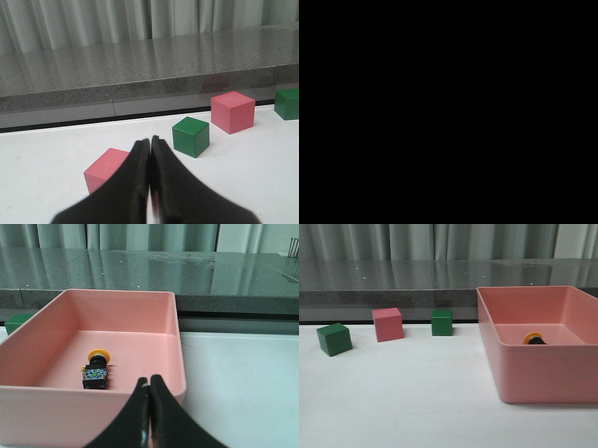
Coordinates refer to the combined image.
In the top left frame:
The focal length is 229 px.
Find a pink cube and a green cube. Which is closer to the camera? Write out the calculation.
Pink cube: at (105, 168), depth ≈ 31.7 cm
Green cube: at (288, 104), depth ≈ 46.6 cm
Depths: 31.7 < 46.6
Closer to the camera: pink cube
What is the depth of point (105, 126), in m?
0.54
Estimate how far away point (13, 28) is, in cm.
110.3
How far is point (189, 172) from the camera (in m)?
0.09
